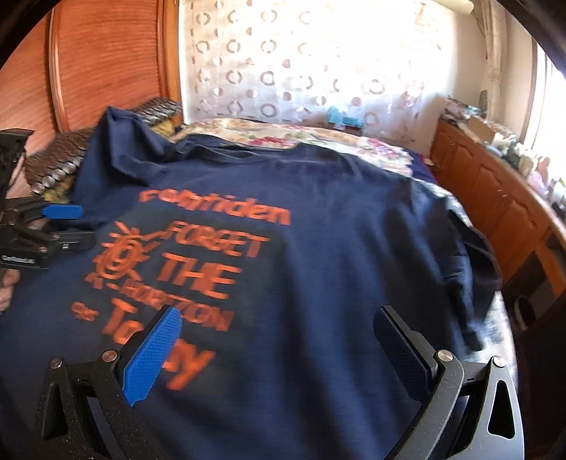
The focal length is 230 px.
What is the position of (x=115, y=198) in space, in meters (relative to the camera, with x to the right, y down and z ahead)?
(-0.198, -0.041, 0.219)

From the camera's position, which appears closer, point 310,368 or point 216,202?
point 310,368

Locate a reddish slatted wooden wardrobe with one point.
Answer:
(106, 61)

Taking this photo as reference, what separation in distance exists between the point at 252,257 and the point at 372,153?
1.119 metres

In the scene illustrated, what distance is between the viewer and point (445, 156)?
1.547 metres

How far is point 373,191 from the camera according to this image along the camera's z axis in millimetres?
231

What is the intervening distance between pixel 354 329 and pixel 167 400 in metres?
0.113

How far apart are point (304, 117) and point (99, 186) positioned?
6.359 ft

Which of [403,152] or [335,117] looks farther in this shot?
[335,117]

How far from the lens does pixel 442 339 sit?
0.104 m

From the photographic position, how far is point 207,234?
18.2 centimetres

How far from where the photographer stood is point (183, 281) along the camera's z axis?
0.477 ft

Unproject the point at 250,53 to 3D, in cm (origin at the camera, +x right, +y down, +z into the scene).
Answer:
(-26.9, -152.1, 154.4)

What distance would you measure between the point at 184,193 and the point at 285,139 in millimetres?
979

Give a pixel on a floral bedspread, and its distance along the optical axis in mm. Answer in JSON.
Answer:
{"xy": [316, 137], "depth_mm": 1161}

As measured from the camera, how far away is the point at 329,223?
0.194 m

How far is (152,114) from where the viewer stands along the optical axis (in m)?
0.309

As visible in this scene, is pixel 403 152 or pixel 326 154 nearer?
pixel 326 154

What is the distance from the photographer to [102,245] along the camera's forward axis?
0.162 metres
